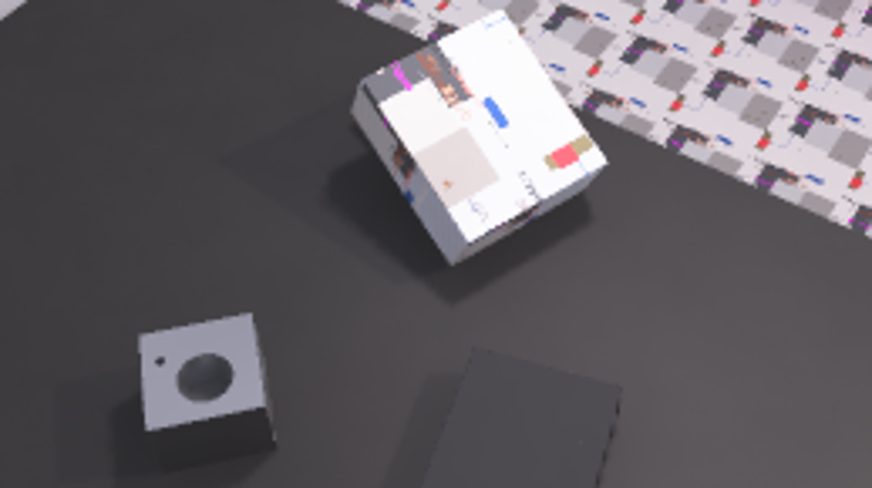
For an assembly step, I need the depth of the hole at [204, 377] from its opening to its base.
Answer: 2.5 centimeters
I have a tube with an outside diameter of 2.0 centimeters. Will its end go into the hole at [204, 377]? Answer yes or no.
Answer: Yes
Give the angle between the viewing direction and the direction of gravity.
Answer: 38 degrees
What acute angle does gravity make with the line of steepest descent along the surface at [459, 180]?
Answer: 67 degrees
